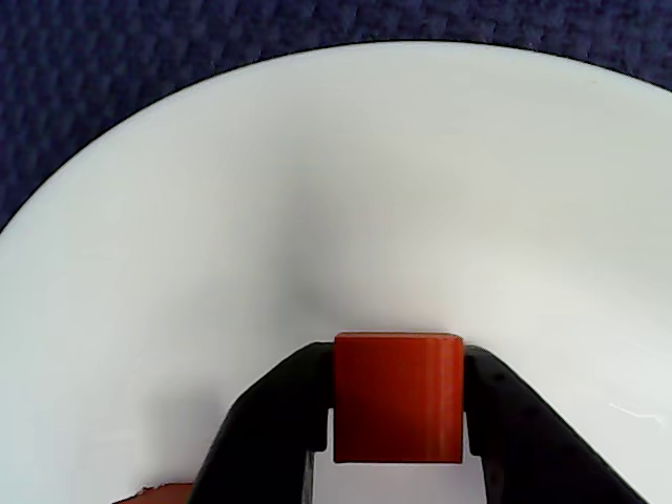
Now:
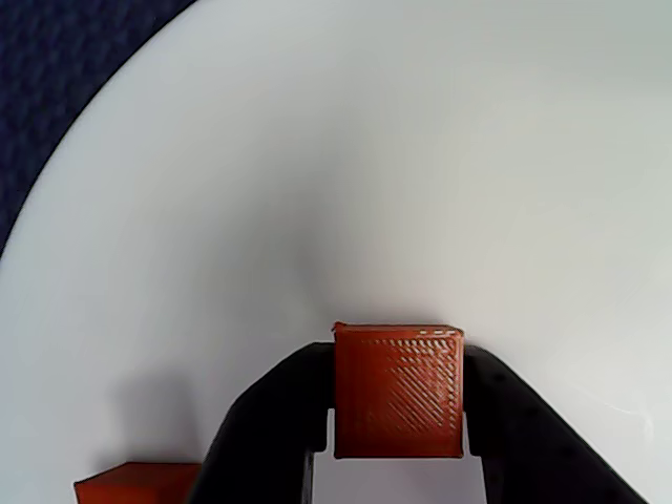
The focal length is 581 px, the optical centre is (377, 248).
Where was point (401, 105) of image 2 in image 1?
[164, 294]
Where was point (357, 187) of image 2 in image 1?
[147, 368]
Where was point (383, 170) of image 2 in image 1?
[161, 353]
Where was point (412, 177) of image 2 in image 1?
[180, 357]
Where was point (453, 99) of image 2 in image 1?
[198, 283]
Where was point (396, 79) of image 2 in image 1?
[158, 270]
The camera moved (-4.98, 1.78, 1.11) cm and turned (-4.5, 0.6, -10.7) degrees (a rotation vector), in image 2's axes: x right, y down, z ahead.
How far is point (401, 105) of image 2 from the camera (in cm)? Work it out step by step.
Same point in image 1: (164, 294)
Lens distortion: too large to triangulate
Depth by eye ≈ 10.1 cm
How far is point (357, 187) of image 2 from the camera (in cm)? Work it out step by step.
Same point in image 1: (147, 368)
Lens distortion: too large to triangulate
Depth by eye ≈ 10.1 cm
